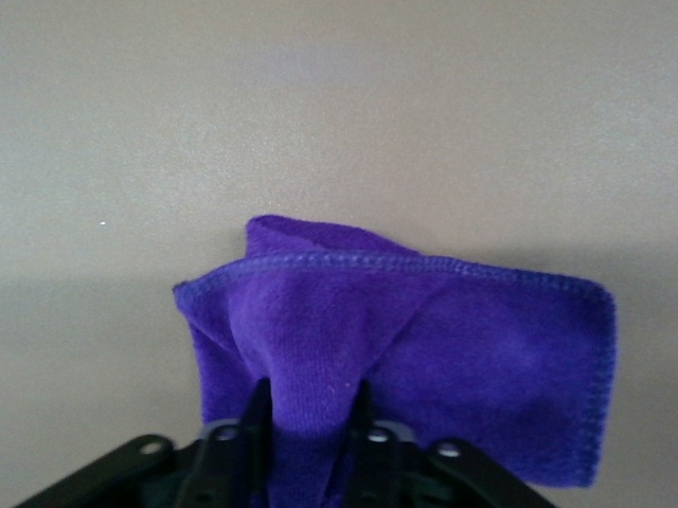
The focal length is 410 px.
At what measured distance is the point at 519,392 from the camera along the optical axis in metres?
0.15

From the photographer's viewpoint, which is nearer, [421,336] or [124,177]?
[421,336]

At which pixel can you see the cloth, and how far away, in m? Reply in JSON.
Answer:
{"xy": [445, 339], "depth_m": 0.145}

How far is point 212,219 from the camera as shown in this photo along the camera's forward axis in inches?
6.45

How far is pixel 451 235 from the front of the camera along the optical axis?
0.509 ft

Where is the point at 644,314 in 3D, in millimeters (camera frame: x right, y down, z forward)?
(112, 22, 151)

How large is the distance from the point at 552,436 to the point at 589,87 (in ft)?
0.41

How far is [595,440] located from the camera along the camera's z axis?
146 millimetres

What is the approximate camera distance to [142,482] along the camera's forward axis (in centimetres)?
10.1

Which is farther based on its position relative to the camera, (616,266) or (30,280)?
(30,280)

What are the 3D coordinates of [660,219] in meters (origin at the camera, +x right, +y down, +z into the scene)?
(0.116, -0.013, 0.147)

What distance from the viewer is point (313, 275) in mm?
133

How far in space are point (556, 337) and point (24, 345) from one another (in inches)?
8.56

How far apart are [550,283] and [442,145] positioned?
63 mm

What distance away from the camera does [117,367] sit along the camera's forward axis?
0.569ft

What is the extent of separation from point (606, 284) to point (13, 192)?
24.1 cm

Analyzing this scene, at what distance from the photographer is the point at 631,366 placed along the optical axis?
0.15 metres
